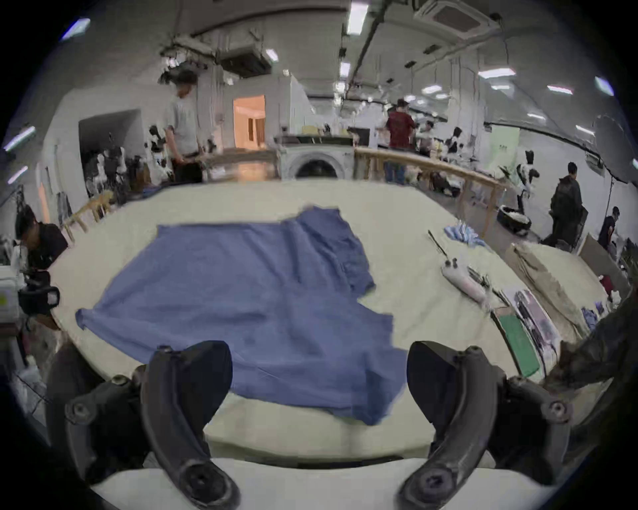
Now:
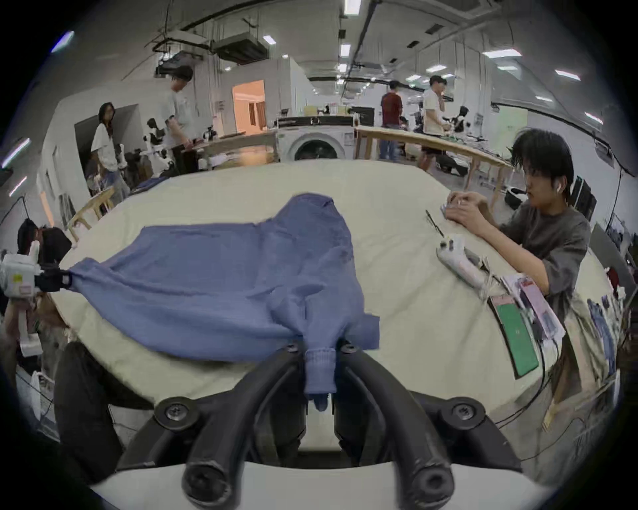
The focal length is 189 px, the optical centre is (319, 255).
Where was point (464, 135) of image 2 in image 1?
[457, 156]
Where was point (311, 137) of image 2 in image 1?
[312, 156]
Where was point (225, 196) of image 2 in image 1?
[231, 209]
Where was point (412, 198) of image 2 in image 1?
[414, 219]
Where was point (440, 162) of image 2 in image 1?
[433, 184]
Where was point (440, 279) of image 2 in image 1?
[446, 295]
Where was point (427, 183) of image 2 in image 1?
[427, 204]
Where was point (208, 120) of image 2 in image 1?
[208, 132]
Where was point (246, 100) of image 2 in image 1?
[246, 114]
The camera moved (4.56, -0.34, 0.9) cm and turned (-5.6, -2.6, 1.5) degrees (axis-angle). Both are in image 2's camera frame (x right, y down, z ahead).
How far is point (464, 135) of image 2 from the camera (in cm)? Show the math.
In image 1: (457, 156)
Lens distortion: too large to triangulate
Depth by eye: about 250.7 cm
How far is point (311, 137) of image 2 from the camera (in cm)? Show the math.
In image 1: (312, 156)
Lens distortion: too large to triangulate
Depth by eye: about 126.7 cm
